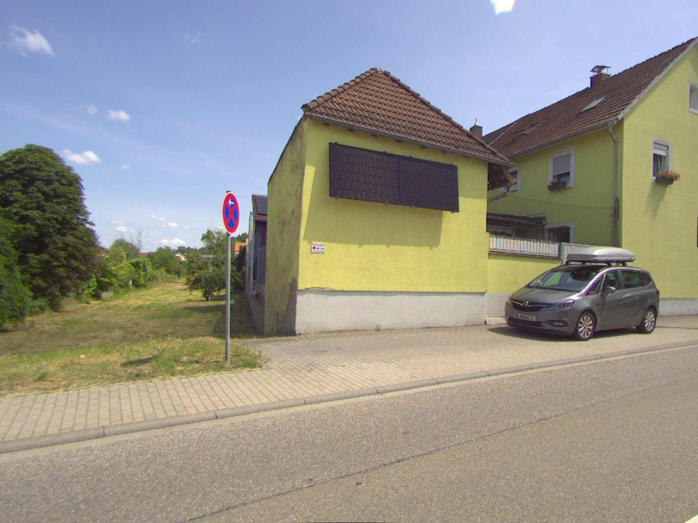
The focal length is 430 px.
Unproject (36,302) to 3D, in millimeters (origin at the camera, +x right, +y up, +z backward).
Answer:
(-22421, -2839, -30836)

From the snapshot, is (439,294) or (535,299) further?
(439,294)

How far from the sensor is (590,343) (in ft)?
29.1

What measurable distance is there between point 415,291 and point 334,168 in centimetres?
341

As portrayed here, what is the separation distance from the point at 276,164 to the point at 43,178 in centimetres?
2766

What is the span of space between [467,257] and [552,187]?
7700 millimetres

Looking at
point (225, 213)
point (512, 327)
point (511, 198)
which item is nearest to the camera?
point (225, 213)

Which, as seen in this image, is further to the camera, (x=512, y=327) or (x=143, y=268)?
(x=143, y=268)

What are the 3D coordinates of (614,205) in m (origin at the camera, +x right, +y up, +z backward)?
(8.61, 1.72, -13.91)

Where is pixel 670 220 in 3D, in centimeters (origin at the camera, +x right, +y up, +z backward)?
(1134, 139, -1512)

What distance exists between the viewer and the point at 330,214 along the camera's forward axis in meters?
9.25

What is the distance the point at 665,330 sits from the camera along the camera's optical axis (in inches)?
428

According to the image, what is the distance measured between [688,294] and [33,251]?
38.0m

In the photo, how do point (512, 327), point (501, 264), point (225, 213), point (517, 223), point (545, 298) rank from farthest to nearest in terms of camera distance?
point (517, 223) → point (501, 264) → point (512, 327) → point (545, 298) → point (225, 213)

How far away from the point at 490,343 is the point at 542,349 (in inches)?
36.3

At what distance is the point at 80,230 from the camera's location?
110 ft

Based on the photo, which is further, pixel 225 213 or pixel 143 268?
pixel 143 268

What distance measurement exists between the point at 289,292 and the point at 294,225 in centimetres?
141

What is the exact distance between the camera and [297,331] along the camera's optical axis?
349 inches

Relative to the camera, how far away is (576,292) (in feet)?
31.8

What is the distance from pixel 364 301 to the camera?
9646mm

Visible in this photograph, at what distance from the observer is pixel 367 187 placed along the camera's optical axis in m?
9.41

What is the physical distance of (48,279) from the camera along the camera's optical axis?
32.7m
